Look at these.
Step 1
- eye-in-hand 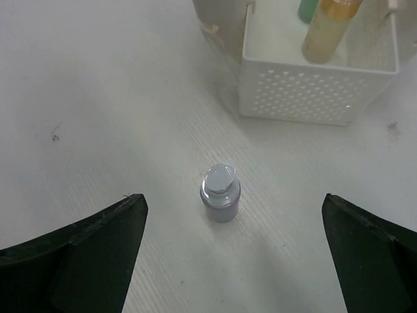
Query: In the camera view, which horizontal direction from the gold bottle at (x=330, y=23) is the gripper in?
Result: Left
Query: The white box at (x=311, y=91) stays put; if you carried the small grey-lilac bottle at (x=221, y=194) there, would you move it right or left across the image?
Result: Right
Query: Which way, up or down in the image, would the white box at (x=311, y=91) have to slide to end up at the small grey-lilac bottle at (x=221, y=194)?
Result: Down
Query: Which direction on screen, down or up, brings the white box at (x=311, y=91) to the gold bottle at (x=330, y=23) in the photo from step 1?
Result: Up
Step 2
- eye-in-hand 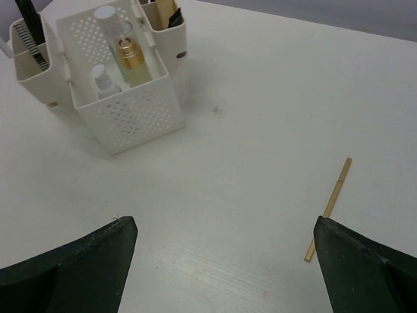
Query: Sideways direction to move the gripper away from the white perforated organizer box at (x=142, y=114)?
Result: Right
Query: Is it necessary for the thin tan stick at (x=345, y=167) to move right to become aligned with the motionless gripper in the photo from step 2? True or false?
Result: False
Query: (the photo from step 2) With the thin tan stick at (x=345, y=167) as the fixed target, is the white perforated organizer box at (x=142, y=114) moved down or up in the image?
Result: Down
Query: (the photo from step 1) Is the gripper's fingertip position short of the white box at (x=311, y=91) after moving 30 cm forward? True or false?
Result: False
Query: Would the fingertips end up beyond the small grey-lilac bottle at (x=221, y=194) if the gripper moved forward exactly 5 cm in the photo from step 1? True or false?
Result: True
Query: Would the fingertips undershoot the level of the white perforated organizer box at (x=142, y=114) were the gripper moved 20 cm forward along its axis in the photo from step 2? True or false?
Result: True
